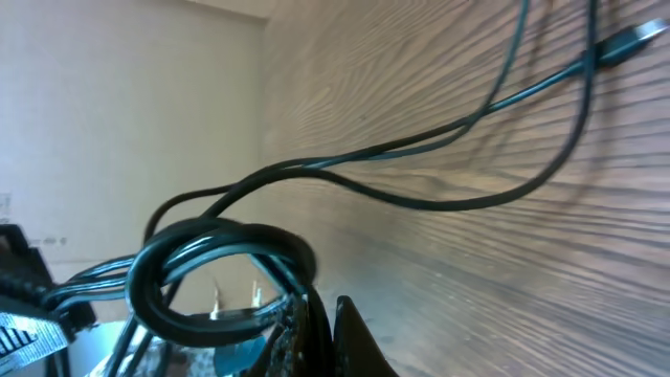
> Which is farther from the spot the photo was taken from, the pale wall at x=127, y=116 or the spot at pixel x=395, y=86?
the pale wall at x=127, y=116
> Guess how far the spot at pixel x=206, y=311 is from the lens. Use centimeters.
roughly 88.5 cm
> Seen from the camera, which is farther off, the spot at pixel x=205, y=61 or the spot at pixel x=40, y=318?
the spot at pixel x=205, y=61
